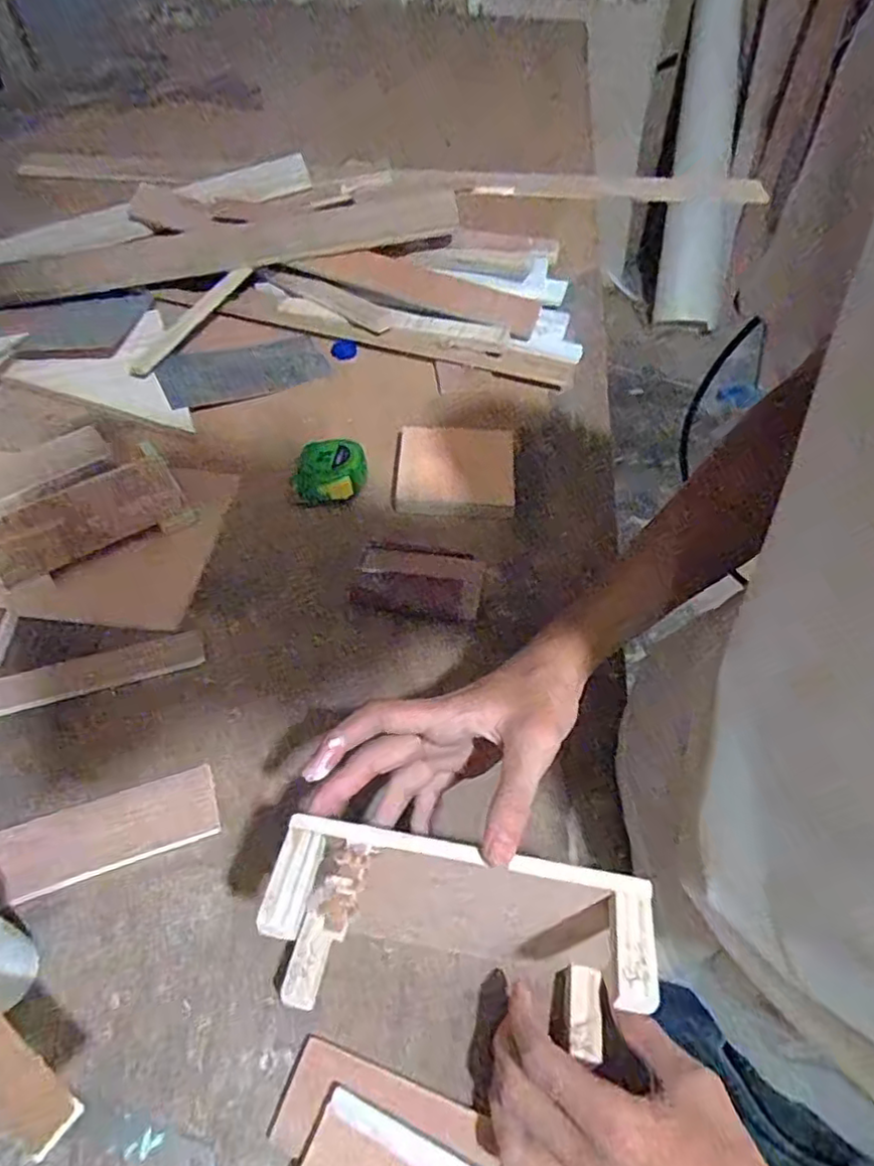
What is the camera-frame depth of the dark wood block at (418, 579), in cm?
56.3
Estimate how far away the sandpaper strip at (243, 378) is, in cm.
77.0
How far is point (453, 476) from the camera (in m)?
0.642
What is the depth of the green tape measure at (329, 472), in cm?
63.3
